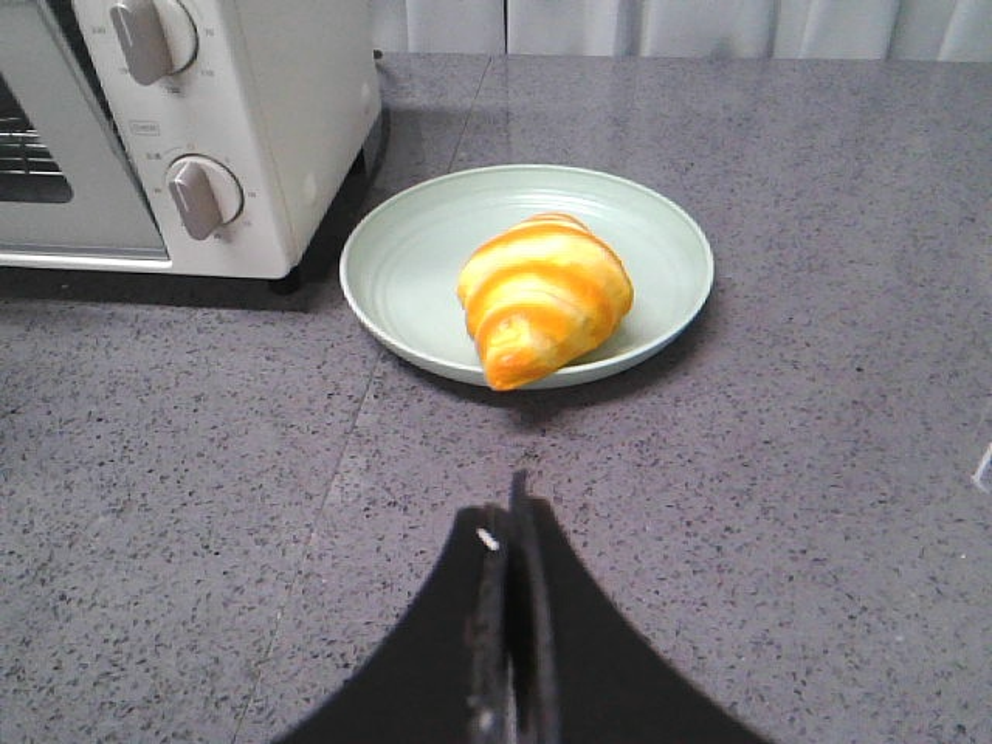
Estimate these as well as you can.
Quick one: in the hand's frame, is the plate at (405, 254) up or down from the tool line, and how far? Go 3.1 centimeters down.
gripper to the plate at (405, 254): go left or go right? Hmm, left.
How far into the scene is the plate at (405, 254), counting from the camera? Somewhere near 44.3 centimeters.
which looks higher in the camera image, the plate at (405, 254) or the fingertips In the camera image, the plate at (405, 254) appears higher than the fingertips.
